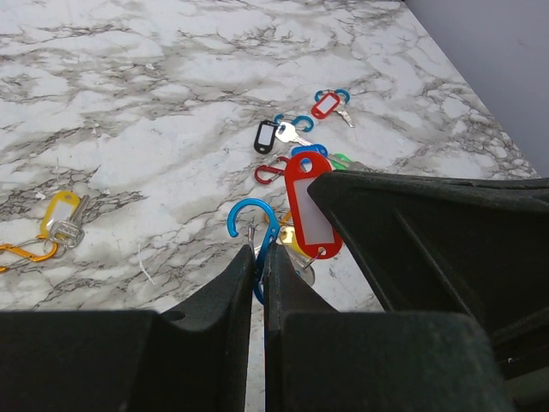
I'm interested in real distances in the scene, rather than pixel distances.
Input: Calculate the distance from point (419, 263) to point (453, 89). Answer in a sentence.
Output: Point (419, 263) and point (453, 89) are 55 centimeters apart.
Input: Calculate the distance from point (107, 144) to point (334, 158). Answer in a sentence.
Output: Point (107, 144) and point (334, 158) are 26 centimeters apart.
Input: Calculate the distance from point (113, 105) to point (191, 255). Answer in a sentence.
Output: Point (113, 105) and point (191, 255) are 20 centimeters apart.
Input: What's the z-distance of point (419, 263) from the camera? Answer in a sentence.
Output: Looking through the camera, point (419, 263) is about 12 centimeters away.
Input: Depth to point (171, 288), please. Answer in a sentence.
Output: Point (171, 288) has a depth from the camera of 30 centimeters.
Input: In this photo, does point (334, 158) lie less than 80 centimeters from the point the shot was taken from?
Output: yes
